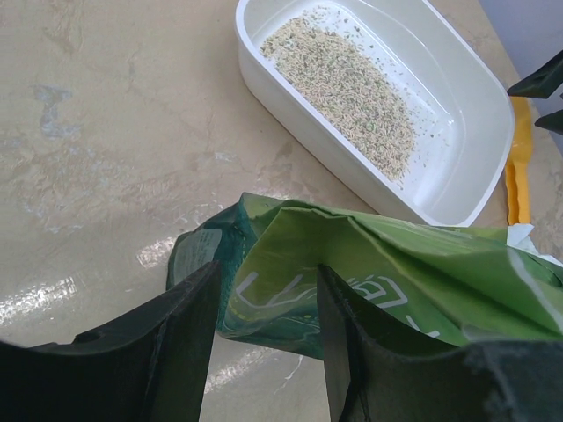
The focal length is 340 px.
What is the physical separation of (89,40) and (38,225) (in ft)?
0.652

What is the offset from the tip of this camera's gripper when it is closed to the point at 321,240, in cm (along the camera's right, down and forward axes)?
(2.2, -1.4, -1.2)

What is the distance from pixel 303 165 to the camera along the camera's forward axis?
414mm

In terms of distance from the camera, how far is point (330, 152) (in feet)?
1.231

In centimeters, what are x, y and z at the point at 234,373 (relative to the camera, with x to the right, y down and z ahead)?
(-5.1, 15.3, 32.7)

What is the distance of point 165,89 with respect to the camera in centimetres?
37.2

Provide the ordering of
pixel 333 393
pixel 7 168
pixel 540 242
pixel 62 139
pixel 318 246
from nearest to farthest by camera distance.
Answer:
pixel 333 393 < pixel 318 246 < pixel 7 168 < pixel 62 139 < pixel 540 242

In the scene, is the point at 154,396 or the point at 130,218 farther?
the point at 130,218

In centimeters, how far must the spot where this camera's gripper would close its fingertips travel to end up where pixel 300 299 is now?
4.3

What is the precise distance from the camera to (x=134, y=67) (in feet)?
1.195

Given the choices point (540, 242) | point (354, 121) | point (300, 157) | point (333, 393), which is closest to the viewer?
point (333, 393)

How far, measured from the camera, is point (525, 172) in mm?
521

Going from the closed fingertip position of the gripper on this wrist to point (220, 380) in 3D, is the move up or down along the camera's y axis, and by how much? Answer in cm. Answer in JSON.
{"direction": "down", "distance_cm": 13.3}

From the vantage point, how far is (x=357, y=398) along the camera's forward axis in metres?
0.072

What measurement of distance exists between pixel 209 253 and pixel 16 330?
0.176 metres

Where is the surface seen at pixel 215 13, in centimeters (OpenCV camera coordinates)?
(-8.8, -24.8, 42.0)

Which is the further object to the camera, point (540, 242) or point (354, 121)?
point (540, 242)

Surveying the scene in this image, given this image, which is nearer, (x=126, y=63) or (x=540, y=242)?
(x=126, y=63)

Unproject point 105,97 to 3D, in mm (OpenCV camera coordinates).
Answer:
(-185, -118, 345)

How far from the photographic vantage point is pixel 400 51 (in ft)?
1.668

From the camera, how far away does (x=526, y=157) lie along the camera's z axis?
51.1 centimetres

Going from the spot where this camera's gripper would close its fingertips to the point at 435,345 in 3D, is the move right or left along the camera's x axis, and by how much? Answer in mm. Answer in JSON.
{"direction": "right", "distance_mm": 38}

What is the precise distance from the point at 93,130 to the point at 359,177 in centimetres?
27.5

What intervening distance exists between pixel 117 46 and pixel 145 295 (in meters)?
0.265

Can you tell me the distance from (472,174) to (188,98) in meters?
0.373

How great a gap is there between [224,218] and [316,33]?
0.340 metres

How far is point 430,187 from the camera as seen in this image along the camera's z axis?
1.572ft
